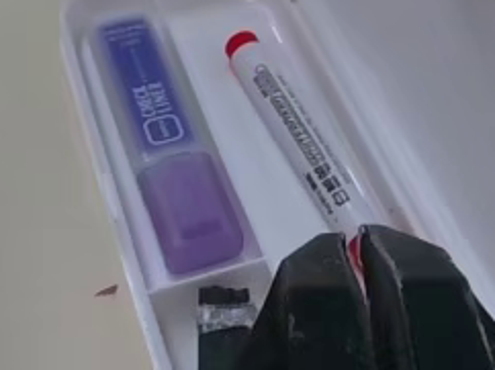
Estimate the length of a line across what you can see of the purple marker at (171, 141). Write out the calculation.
Physical size ≈ 2.5 cm
Edges: (132, 155), (198, 132)
Size in pixels = sqrt((198 - 132)^2 + (155 - 132)^2) = 70 px
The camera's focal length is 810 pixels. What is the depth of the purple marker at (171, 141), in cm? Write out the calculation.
Distance from the camera = focal length * physical size / size in pixels = 810 * 2.5 / 70 = 28.9 cm
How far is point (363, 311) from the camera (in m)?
0.078
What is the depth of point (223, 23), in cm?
33.0
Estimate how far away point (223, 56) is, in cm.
31.8
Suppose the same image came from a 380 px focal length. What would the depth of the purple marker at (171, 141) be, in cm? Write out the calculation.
Distance from the camera = focal length * physical size / size in pixels = 380 * 2.5 / 70 = 13.6 cm
